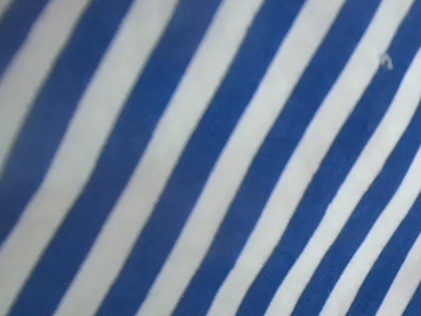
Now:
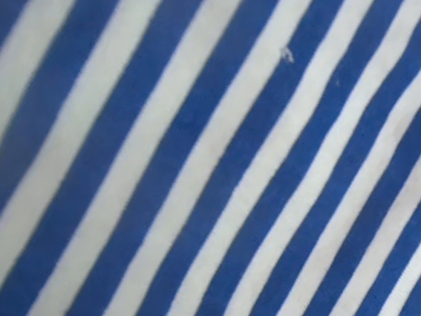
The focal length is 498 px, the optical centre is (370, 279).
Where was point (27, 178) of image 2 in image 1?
[129, 206]
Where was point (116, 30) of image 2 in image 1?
[217, 48]
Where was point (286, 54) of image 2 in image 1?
[386, 60]
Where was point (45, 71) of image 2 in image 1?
[147, 95]
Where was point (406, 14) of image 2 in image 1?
out of view
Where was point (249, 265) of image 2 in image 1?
[344, 289]
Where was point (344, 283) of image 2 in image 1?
out of view
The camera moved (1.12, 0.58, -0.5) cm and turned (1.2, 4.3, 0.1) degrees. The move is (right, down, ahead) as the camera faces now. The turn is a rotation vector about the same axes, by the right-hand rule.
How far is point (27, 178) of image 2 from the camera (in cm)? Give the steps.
Same point in image 1: (129, 206)
Lens distortion: small, but non-square pixels can throw off triangulation
Estimated depth ≈ 7.4 cm
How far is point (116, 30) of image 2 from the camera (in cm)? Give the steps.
Same point in image 1: (217, 48)
Lens distortion: small, but non-square pixels can throw off triangulation
Estimated depth ≈ 7.7 cm
